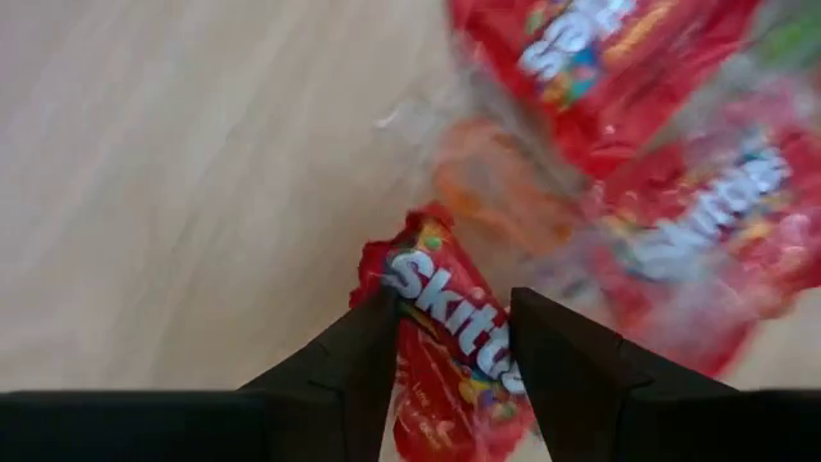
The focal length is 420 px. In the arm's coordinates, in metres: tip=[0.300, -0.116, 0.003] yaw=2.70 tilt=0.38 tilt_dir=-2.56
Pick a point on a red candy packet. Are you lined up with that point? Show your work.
Red candy packet: at (448, 347)
Going straight down, the gripper lands at: (452, 307)
Gap right in the image ~ -0.005 m
Gap up in the image ~ -0.007 m
Image right, in the arm's axes = (cos(yaw), sin(yaw)) = (cos(2.70), sin(2.70)) = (-0.904, 0.427)
Image up, in the arm's axes = (-sin(yaw), cos(yaw)) = (-0.427, -0.904)
Move = gap right * image right + gap up * image up = -0.005 * (-0.904, 0.427) + (-0.007) * (-0.427, -0.904) = (0.008, 0.004) m
Target = tip + move = (0.300, -0.116) + (0.008, 0.004) = (0.308, -0.112) m
Distance to move = sqrt(0.008**2 + 0.004**2) = 0.009 m
Lined up (within 0.02 m)? 0.009 < 0.02, so yes
